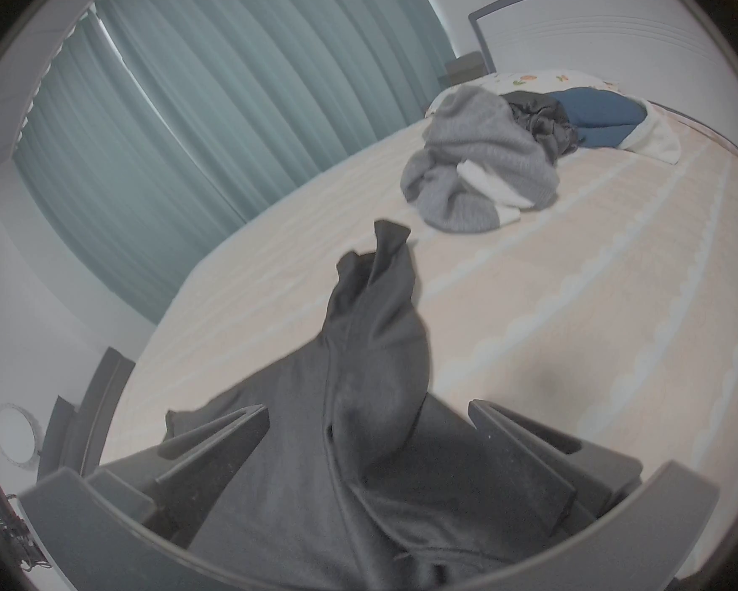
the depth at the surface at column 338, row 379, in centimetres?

About 16.3 centimetres from the camera.

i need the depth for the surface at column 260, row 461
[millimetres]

About 141 millimetres from the camera.

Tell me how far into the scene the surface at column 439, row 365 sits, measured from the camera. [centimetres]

Somewhere near 14.4 centimetres.

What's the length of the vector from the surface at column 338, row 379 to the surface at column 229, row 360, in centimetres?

It comes to 19.8 centimetres.

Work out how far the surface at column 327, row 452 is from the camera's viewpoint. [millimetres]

Its depth is about 130 millimetres.

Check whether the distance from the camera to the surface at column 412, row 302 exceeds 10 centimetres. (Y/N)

Y

